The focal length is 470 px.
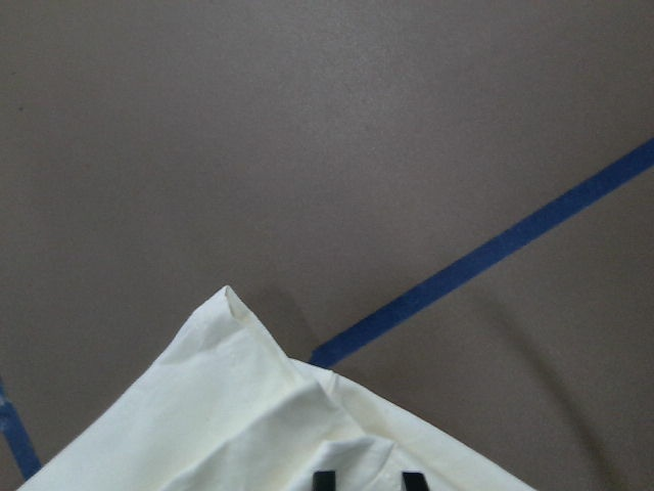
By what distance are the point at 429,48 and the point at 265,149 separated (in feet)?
0.298

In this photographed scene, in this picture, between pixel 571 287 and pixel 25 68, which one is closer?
pixel 571 287

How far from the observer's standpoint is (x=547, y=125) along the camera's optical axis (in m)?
0.211

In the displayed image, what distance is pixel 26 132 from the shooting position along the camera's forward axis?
240 mm

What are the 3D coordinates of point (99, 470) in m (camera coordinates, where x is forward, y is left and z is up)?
(0.198, 0.096, -0.095)

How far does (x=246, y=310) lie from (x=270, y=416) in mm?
46

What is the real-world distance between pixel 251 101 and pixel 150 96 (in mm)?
52

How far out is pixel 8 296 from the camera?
0.228 metres

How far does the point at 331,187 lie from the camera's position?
218 mm

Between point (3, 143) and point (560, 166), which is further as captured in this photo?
point (3, 143)

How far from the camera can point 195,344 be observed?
0.206 m

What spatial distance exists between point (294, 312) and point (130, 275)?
8.1 cm

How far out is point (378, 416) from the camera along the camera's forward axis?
195 mm

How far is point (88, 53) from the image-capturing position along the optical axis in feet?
0.794

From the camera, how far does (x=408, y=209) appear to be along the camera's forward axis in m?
0.213

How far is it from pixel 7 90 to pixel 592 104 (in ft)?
0.941

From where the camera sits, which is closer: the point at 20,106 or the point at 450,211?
the point at 450,211

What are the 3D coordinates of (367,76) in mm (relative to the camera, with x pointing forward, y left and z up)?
(223, -18, 79)

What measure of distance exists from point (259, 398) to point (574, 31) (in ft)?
0.713

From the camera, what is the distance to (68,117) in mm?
238

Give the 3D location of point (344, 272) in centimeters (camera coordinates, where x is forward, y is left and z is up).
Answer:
(21.2, -0.7, -1.3)
